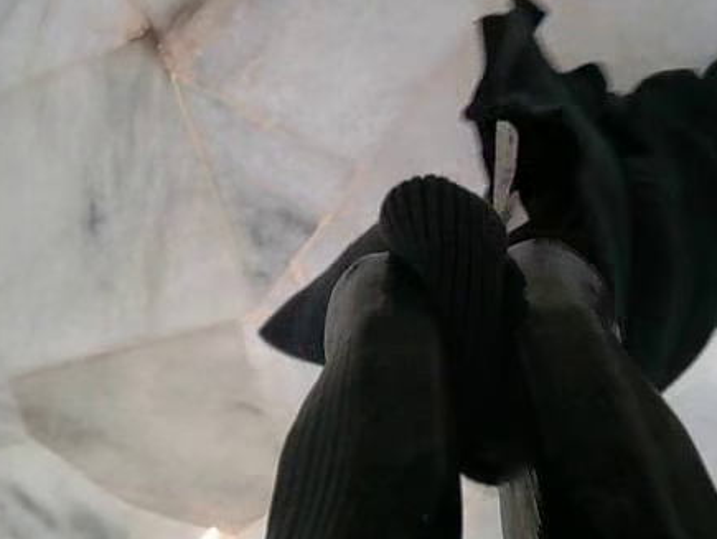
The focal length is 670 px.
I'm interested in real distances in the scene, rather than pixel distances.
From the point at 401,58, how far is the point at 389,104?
0.148 feet

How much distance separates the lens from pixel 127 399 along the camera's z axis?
2.758 feet

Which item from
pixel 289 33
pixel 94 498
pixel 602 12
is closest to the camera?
pixel 602 12

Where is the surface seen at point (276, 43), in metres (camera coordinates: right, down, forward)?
(-0.081, -0.226, 0.663)

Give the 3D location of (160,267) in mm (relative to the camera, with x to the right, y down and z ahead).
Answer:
(-221, -2, 773)

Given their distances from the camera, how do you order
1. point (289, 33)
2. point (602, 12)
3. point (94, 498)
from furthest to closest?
point (94, 498), point (289, 33), point (602, 12)

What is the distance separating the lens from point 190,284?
765 millimetres

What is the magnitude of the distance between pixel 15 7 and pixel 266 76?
1.045 ft

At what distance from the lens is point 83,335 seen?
2.747ft

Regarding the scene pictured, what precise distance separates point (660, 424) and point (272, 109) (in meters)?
0.66

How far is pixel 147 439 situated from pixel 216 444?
9.6 centimetres

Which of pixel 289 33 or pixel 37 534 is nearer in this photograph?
pixel 289 33

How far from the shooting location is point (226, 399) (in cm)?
79.4

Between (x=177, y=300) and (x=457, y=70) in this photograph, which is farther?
(x=177, y=300)

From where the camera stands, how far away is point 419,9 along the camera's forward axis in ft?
2.00

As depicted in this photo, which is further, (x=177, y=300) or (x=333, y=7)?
(x=177, y=300)

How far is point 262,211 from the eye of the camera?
0.71 m

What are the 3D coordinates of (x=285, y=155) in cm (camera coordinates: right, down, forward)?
(-7.3, -11.7, 68.9)

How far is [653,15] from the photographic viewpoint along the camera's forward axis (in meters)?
0.55

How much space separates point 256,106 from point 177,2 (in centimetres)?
13.5

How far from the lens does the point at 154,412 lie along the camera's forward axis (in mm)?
834

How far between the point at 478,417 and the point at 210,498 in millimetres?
836

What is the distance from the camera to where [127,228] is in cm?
77.4
